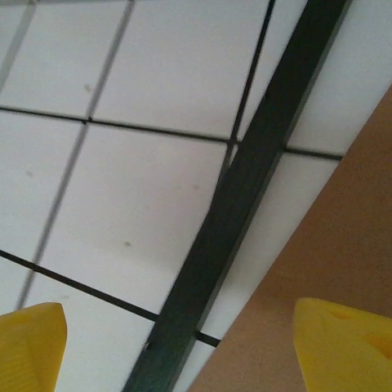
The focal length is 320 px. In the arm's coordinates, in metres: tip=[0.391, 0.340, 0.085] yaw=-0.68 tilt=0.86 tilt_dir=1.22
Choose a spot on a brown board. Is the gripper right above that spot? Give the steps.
Brown board: pixel (350, 229)
Going straight down, the gripper lands at: (226, 316)
Offset right in the image ≈ 0.059 m
Offset up in the image ≈ 0.036 m
Image right, in the arm's axes = (cos(yaw), sin(yaw)) = (cos(-0.68), sin(-0.68)) = (0.778, -0.629)
Image up, in the arm's axes = (-sin(yaw), cos(yaw)) = (0.629, 0.778)
Move = offset right · image right + offset up · image up = 0.059 · (0.778, -0.629) + 0.036 · (0.629, 0.778) = (0.069, -0.009) m
Target = tip + move = (0.391, 0.340) + (0.069, -0.009) = (0.460, 0.331) m
Length of the move = √(0.069² + (-0.009)²) = 0.070 m
Lined up (within 0.02 m)? 0.070 ≥ 0.02, so no
